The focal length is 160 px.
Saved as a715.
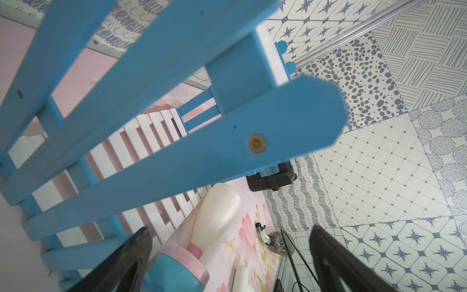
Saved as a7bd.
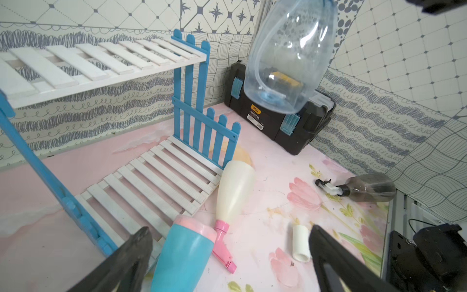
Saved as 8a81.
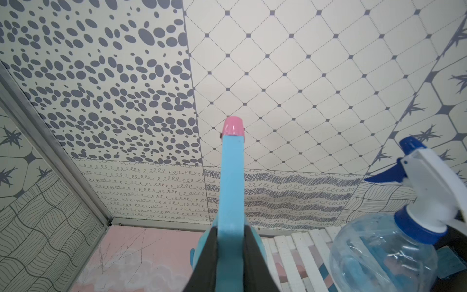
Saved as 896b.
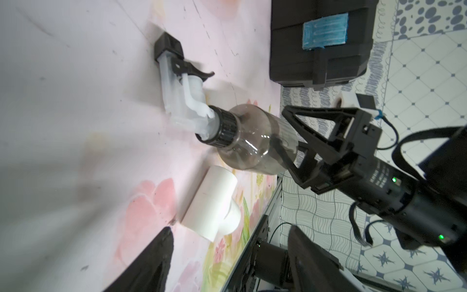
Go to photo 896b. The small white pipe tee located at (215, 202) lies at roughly 15.4 cm from the camera.
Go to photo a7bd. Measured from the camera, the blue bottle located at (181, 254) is 25.1 cm away.
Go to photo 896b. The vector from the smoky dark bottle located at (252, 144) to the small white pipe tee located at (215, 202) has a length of 6.2 cm.
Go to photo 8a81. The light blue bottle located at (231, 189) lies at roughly 8.8 cm from the camera.
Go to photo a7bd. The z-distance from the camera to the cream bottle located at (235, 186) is 37.3 cm.
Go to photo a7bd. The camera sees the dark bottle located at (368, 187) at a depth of 47.1 cm.
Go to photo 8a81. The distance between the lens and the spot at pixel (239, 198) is 8.6 cm.
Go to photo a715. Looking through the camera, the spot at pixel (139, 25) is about 32.2 cm away.
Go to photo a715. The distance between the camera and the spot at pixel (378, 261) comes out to 66.0 cm.
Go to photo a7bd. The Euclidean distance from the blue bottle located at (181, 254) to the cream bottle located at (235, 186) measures 16.3 cm.
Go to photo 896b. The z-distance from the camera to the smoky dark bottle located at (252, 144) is 15.2 cm.
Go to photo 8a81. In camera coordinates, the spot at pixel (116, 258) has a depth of 49.9 cm.
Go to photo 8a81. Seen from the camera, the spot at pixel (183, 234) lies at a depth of 55.8 cm.
